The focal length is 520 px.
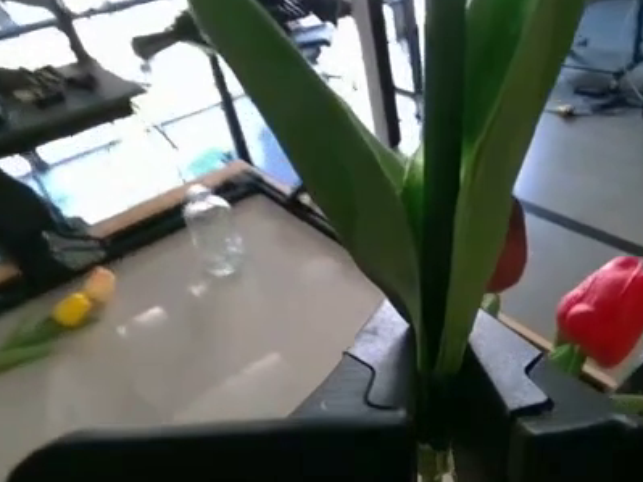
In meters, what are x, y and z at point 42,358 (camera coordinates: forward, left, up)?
(0.725, 0.355, -0.151)

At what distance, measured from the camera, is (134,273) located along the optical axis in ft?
2.80

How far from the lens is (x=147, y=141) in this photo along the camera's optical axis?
3794mm

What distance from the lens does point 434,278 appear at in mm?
80

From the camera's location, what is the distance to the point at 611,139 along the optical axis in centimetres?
261.3

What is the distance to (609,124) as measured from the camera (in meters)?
2.75

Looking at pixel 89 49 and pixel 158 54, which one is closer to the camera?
pixel 89 49

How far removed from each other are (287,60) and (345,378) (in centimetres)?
4.7

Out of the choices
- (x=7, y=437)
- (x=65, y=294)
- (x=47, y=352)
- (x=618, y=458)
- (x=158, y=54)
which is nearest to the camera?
(x=618, y=458)

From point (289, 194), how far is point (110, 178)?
109.13 inches

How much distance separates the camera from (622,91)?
2.98 m

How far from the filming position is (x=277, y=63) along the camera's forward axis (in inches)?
3.16

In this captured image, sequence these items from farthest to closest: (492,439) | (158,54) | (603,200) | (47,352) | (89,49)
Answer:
(158,54)
(603,200)
(89,49)
(47,352)
(492,439)

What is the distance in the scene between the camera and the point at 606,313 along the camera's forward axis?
18.7 centimetres

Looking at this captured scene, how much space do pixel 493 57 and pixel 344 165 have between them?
0.03 meters

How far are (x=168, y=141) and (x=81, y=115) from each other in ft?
8.33

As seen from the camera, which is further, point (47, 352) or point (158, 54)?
point (158, 54)

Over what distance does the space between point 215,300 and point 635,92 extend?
3.15m

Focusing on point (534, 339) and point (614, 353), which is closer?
point (614, 353)

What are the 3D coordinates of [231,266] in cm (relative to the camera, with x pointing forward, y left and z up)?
(79.6, 12.9, -3.8)

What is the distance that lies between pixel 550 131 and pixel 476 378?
3.10 metres

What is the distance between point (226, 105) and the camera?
9.741ft

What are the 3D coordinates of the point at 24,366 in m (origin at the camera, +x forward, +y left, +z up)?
(0.721, 0.374, -0.160)
